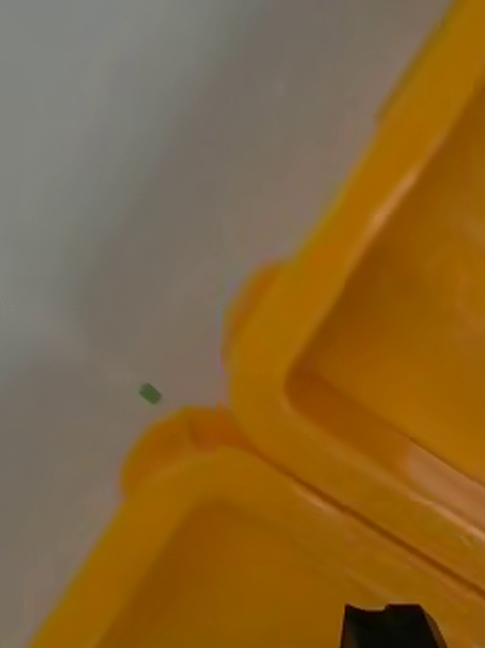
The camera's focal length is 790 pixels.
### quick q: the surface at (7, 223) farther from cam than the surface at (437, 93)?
Yep.

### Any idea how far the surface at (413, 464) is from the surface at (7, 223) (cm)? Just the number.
15.3

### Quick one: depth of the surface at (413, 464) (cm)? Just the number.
26.1

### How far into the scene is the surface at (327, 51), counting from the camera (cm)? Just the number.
26.5

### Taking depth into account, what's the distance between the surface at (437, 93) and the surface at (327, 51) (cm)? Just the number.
7.0

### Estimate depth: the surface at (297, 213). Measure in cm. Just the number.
27.3

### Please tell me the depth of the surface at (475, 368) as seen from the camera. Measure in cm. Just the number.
29.1

